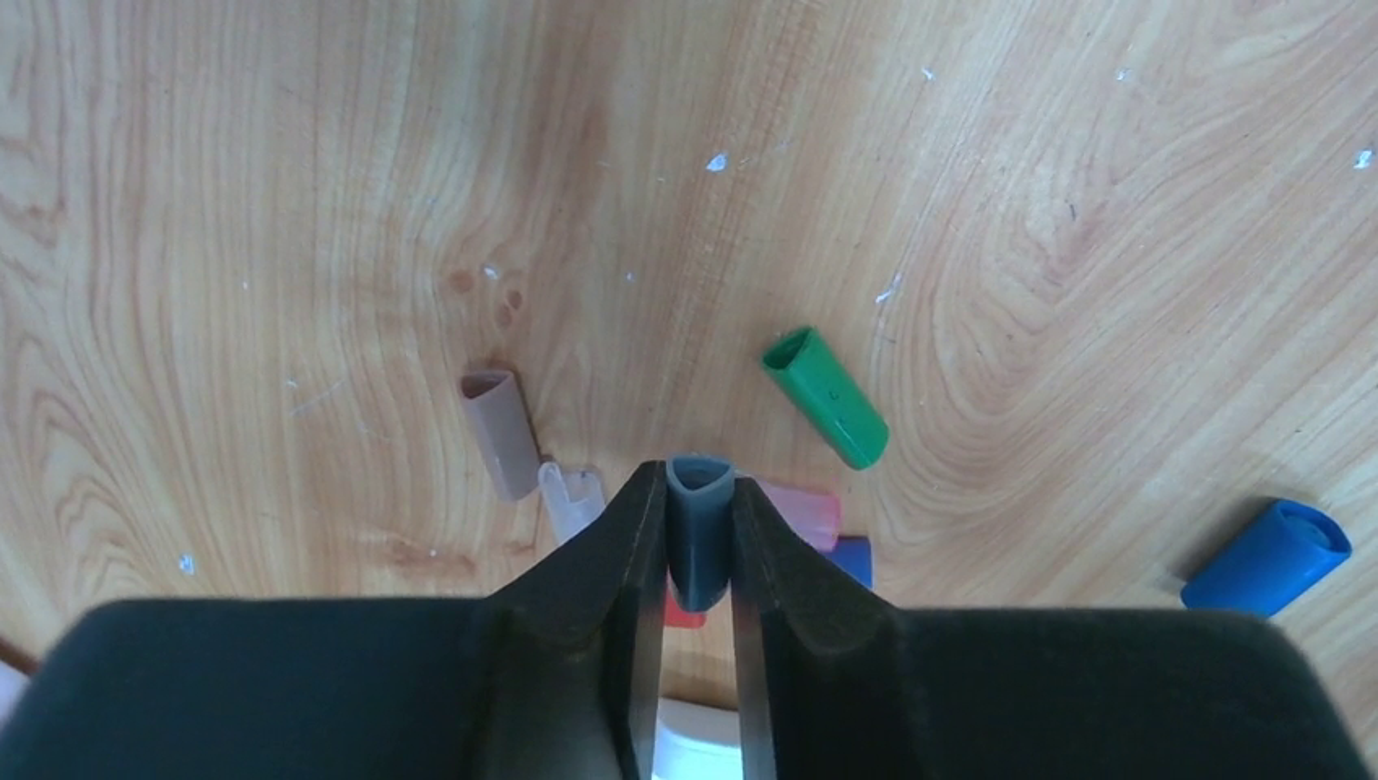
<question>What's the real length of the green cap located at column 801, row 364, longest dimension? Roughly is fine.</question>
<answer>3 centimetres.</answer>
<question>Estimate the green cap located at column 801, row 364's real width, not how big it looks in the image. Roughly is fine.</question>
<answer>1 centimetre.</answer>
